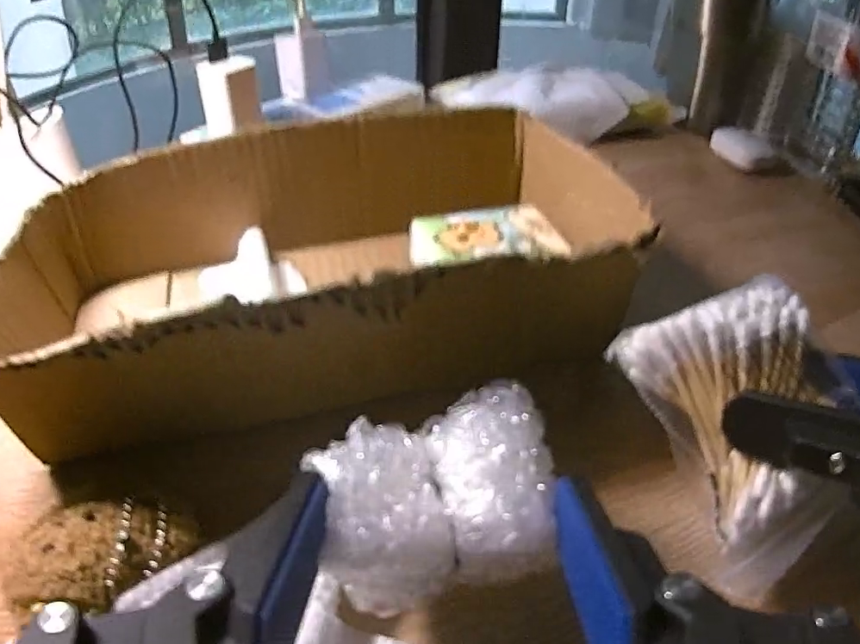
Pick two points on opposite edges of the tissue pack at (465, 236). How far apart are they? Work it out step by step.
Physical size ≈ 6.9 cm
Endpoints: (409, 241), (557, 229)
Size in the image = √((557 − 409)² + (241 − 229)²) = 148 px
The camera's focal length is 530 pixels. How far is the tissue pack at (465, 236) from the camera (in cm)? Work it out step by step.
Depth = focal length × physical size / size in the image = 530 × 6.9 / 148 = 24.7 cm
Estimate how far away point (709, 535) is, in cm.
16.7
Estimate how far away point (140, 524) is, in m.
0.137
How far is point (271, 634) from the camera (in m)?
0.073
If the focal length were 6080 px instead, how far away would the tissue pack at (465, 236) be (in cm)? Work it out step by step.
Depth = focal length × physical size / size in the image = 6080 × 6.9 / 148 = 283.5 cm
